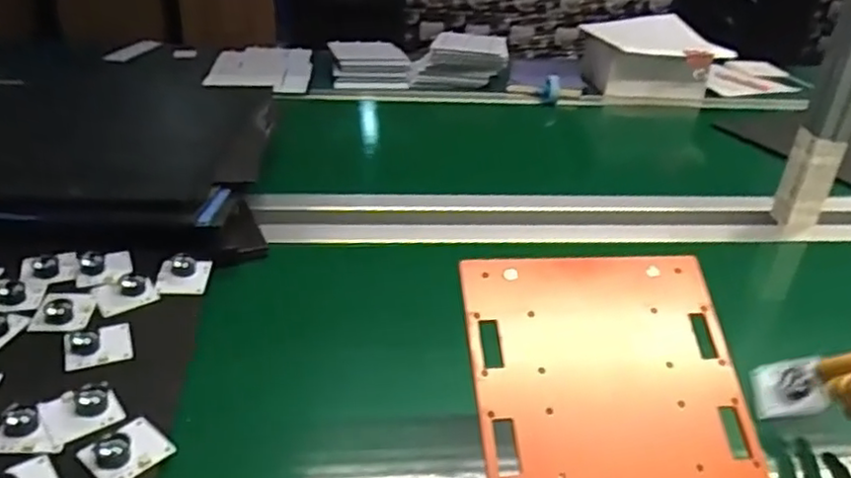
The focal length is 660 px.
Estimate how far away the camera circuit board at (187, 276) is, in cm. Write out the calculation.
Edge pixels: (157, 274), (210, 274)
True span ≈ 5.0 cm
Span in the image = 210 − 157 = 53 px
Distance from the camera = focal length × true span / span in the image = 660 × 5.0 / 53 = 62.3 cm
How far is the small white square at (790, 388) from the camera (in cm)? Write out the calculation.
Edge pixels: (754, 409), (830, 397)
True span ≈ 6.2 cm
Span in the image = √((830 − 754)² + (409 − 397)²) = 77 px
Distance from the camera = focal length × true span / span in the image = 660 × 6.2 / 77 = 53.1 cm
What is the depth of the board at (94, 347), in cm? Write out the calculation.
Edge pixels: (64, 354), (132, 341)
True span ≈ 5.7 cm
Span in the image = √((132 − 64)² + (354 − 341)²) = 69 px
Distance from the camera = focal length × true span / span in the image = 660 × 5.7 / 69 = 54.5 cm
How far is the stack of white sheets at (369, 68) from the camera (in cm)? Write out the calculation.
Edge pixels: (333, 67), (410, 66)
True span ≈ 15.7 cm
Span in the image = √((410 − 333)² + (67 − 66)²) = 77 px
Distance from the camera = focal length × true span / span in the image = 660 × 15.7 / 77 = 134.6 cm
